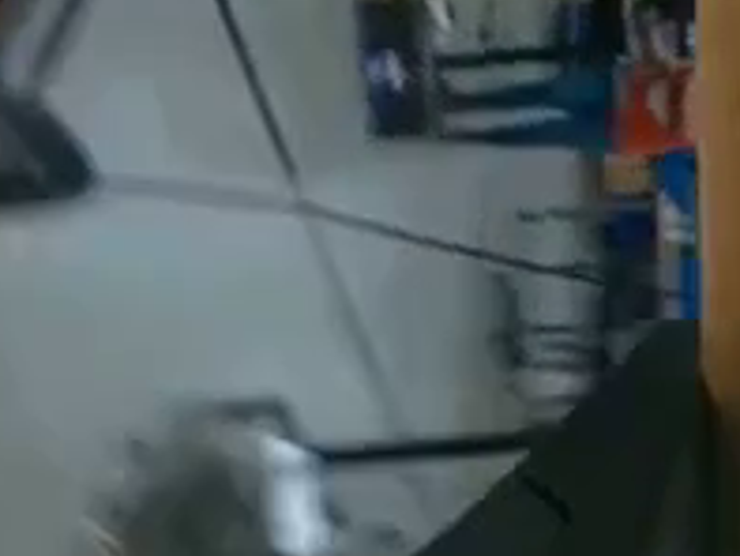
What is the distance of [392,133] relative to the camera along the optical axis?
4711 mm

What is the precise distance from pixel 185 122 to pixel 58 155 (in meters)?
2.471

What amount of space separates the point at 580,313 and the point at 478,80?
201.0 cm

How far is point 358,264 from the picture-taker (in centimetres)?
428.8

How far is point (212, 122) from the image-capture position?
3.203 meters

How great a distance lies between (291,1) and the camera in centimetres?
381.4

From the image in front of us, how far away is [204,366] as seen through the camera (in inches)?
122.22

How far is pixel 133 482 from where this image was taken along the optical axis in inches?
108.31

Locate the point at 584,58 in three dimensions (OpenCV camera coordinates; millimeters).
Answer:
(909, -942, 5128)

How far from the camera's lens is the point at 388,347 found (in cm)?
458.5

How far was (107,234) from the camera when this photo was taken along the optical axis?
270.6 cm

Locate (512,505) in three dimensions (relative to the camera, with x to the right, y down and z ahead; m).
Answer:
(0.008, 0.013, 0.070)

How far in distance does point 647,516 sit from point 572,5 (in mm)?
5348

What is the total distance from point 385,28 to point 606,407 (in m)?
4.582

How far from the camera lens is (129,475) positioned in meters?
2.734

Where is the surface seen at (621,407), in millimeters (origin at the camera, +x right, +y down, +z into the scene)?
(17, 9, 83)
